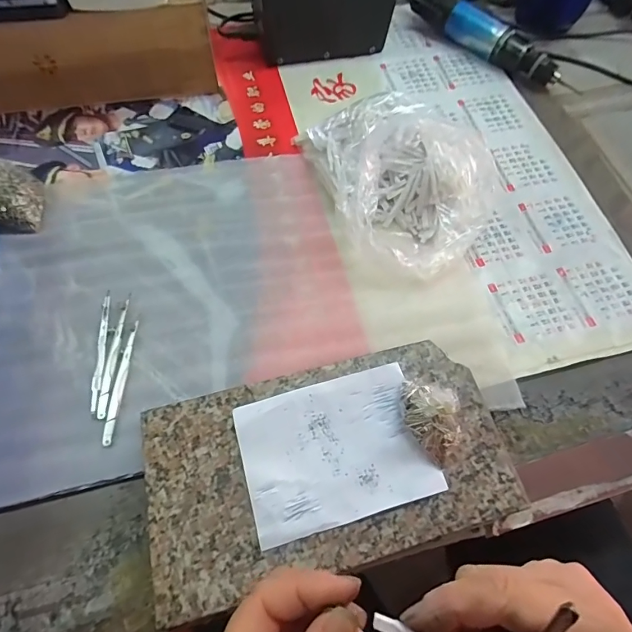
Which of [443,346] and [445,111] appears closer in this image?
[443,346]

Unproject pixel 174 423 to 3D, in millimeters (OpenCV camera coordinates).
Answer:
(-100, 76, 297)

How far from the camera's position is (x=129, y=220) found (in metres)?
0.410

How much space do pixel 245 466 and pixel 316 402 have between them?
2.57 inches

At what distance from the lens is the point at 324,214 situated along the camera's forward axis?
415 mm

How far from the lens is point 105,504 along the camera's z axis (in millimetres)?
300

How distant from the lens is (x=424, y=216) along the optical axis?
40.6 cm

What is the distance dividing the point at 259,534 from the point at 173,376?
143 millimetres

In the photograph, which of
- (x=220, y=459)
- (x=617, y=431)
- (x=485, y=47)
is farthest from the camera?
(x=485, y=47)

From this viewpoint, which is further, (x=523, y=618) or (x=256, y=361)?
(x=256, y=361)

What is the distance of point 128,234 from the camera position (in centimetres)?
40.3

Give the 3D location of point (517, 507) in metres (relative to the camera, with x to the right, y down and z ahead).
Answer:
(0.133, 0.126, 0.275)

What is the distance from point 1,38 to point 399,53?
0.440 meters

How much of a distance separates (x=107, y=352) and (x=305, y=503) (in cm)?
20.2

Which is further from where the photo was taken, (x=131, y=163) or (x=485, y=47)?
(x=485, y=47)

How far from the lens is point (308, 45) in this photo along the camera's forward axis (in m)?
0.511

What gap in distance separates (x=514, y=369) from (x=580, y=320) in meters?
0.086

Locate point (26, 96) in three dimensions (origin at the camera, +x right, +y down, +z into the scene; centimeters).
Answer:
(-32.2, -24.4, 46.4)

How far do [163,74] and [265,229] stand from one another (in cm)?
22.8

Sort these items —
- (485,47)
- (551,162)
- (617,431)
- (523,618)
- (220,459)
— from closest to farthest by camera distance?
(523,618), (220,459), (617,431), (551,162), (485,47)

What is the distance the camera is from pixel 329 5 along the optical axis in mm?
483

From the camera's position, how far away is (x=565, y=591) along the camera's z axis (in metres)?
0.178

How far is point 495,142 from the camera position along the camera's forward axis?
481 mm
